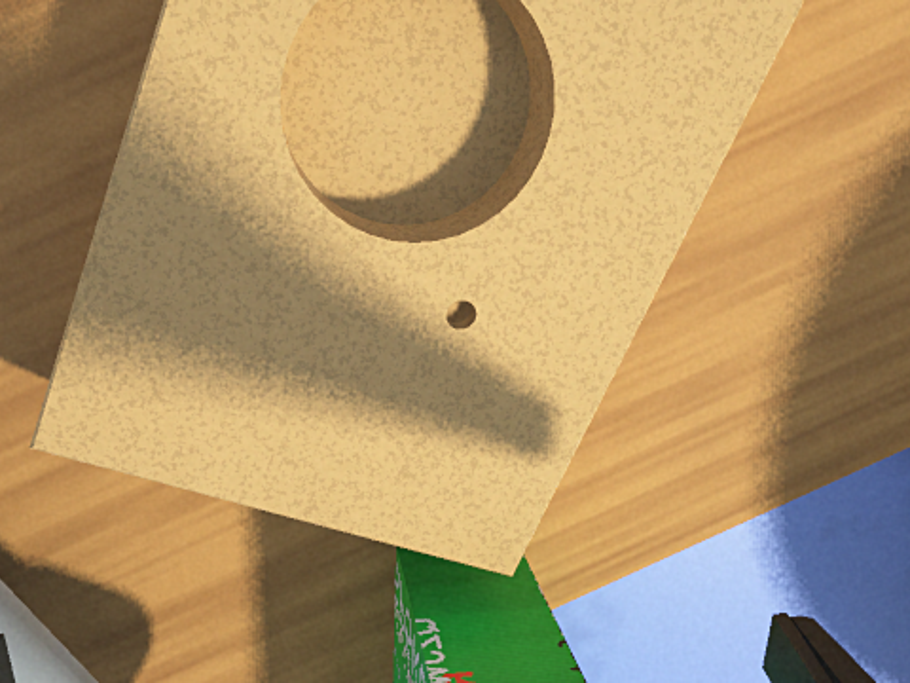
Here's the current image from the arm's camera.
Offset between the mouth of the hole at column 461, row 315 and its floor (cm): 0.3
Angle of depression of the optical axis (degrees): 66
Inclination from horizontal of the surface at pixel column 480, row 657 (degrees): 90
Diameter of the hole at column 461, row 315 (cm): 0.4
